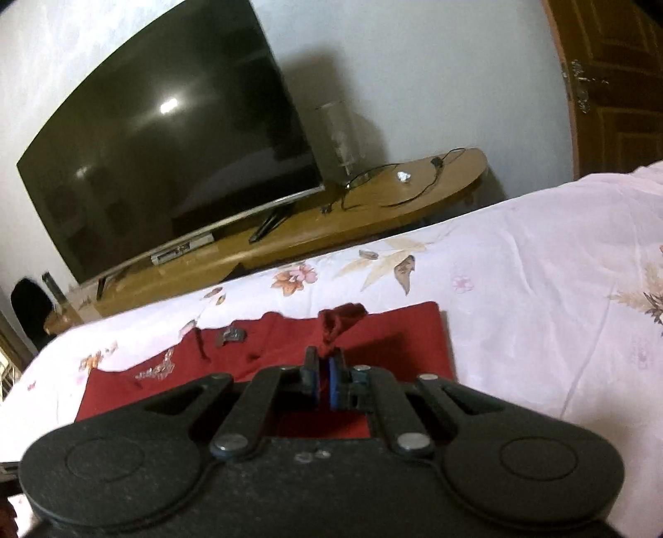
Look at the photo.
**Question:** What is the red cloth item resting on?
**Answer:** The red cloth item is on the bed, on top of the floral sheet.

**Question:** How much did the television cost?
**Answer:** Can't tell from the photo

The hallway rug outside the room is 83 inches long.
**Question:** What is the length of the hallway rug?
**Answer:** 83 inches

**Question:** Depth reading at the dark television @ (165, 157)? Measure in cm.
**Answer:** 77.0 cm

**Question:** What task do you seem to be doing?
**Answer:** Handling or folding a garment

